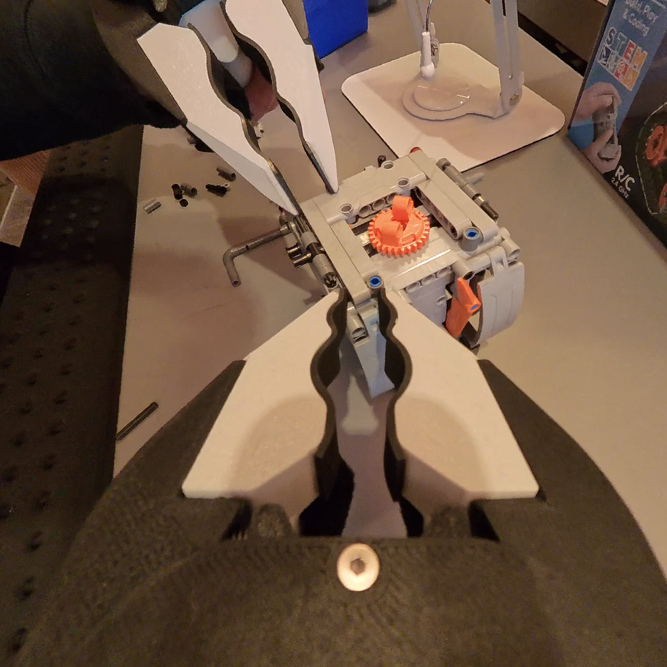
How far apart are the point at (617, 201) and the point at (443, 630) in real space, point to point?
around 34.8 cm
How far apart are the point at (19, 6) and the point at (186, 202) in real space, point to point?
around 15.7 cm
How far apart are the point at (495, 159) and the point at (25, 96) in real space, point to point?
around 38.2 cm
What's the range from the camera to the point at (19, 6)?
around 24.5 cm
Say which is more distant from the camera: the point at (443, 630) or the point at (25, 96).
the point at (25, 96)
